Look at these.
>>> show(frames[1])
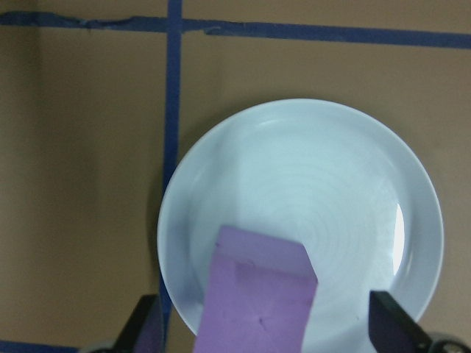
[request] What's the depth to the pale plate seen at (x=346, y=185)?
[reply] 23.4 cm
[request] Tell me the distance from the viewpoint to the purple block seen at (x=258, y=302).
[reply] 18.1 cm
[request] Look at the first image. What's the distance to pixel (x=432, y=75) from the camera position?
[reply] 22.8 cm
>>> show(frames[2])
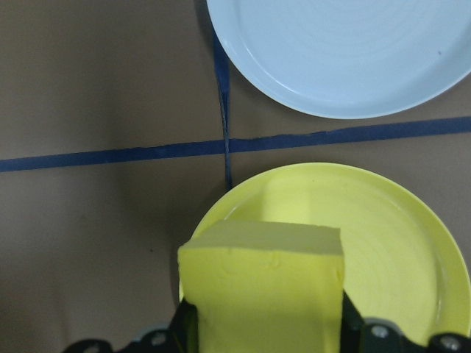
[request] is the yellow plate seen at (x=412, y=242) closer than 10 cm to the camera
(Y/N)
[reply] N
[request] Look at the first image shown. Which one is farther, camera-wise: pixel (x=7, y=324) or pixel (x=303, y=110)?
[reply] pixel (x=7, y=324)
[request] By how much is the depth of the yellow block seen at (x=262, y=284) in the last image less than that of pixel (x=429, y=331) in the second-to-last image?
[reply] 11.9 cm
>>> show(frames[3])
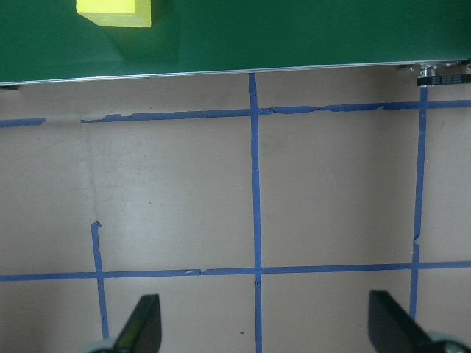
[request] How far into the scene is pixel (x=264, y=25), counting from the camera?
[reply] 40.0 cm
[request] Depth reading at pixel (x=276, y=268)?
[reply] 52.2 cm
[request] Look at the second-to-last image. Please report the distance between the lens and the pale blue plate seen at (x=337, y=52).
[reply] 22.2 cm
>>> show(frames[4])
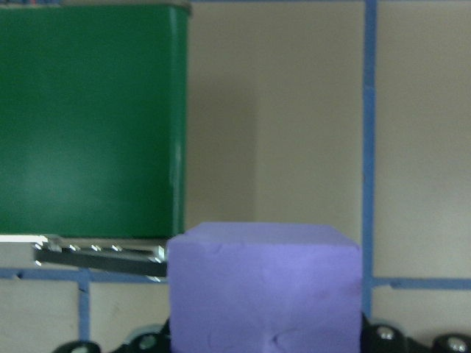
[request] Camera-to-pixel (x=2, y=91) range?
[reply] 21.5 cm
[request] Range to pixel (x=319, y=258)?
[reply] 10.7 cm
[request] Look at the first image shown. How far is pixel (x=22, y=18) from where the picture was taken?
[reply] 23.4 cm
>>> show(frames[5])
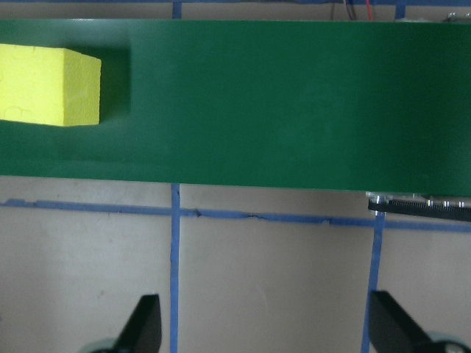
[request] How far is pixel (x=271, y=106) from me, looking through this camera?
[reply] 31.5 cm
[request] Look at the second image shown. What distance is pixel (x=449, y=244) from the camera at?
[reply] 21.7 cm
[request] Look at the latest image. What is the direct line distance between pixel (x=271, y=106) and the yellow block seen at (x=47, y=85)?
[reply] 18.9 cm
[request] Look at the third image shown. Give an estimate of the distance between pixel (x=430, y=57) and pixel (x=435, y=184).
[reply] 19.1 cm
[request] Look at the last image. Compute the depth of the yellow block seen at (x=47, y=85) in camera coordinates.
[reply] 27.3 cm
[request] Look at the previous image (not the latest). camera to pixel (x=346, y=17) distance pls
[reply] 27.6 cm
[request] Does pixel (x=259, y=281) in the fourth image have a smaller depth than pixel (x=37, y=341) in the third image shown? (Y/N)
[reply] Y
